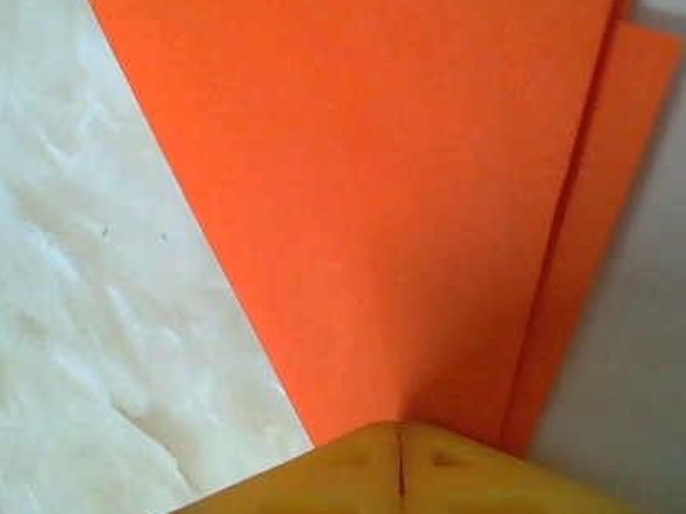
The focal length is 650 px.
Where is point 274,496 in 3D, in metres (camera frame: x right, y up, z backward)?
(-0.007, -0.026, -0.074)

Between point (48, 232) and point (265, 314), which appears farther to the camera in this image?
point (48, 232)

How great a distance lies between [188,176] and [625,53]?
0.069m

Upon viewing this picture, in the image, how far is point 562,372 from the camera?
0.078 metres

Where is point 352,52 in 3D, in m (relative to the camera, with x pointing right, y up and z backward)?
(0.001, 0.027, -0.083)

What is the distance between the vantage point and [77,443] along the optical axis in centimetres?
15.4

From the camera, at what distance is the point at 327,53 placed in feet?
0.279

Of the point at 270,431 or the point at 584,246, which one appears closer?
the point at 584,246

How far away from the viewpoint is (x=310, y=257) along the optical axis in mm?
96

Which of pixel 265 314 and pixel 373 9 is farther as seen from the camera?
pixel 265 314

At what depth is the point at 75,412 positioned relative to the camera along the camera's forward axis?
0.150 m

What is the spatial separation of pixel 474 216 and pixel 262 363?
0.155 feet

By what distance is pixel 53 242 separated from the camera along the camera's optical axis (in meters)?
0.135

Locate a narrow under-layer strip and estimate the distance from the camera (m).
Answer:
(610, 173), 0.067 m

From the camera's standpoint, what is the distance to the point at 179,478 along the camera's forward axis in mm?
133

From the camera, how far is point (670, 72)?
0.061m
